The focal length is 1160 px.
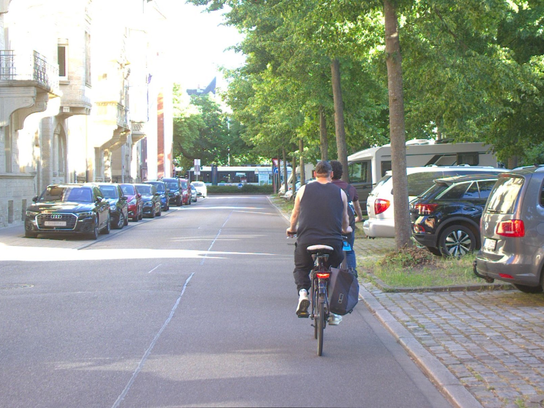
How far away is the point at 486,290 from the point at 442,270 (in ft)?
7.09

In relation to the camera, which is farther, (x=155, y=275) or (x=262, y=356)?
(x=155, y=275)

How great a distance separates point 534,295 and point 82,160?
130ft

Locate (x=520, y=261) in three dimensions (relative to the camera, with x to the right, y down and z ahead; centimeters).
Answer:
(288, 67, 1359)

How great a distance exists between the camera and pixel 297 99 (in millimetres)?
42684

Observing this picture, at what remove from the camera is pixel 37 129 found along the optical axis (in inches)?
1589

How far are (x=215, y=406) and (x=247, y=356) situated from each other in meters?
2.17

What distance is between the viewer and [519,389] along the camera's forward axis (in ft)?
27.9

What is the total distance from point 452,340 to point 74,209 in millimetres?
20763

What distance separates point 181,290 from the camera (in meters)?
15.6

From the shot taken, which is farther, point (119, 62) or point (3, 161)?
point (119, 62)

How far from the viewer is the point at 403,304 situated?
46.2 feet

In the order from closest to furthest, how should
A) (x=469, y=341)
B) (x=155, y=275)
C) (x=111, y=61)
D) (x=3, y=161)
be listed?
(x=469, y=341)
(x=155, y=275)
(x=3, y=161)
(x=111, y=61)

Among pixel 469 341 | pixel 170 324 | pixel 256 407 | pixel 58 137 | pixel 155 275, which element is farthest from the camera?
pixel 58 137

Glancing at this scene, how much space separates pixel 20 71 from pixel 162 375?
2995 centimetres

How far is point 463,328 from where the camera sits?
11.8 meters

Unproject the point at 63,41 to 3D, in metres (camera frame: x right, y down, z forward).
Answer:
(-8.16, -6.32, 45.40)

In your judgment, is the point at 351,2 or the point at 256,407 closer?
the point at 256,407

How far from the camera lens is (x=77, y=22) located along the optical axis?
1804 inches

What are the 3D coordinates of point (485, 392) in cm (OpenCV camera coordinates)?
(154, 135, 843)

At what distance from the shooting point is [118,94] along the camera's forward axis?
5746 cm

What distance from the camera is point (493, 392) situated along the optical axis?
851cm

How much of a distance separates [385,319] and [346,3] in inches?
377
